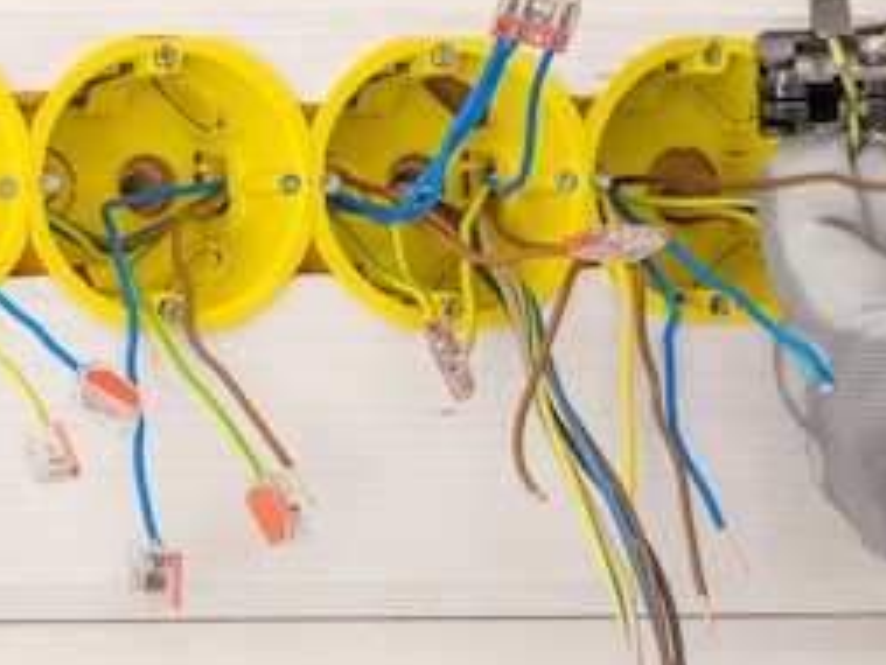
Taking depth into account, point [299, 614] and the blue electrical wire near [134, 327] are 84 millimeters apart.
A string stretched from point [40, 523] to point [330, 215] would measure 106 millimeters.
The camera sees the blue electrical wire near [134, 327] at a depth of 784 millimeters.
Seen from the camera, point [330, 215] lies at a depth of 793 millimeters.
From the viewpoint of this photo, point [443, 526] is 799 millimeters away.
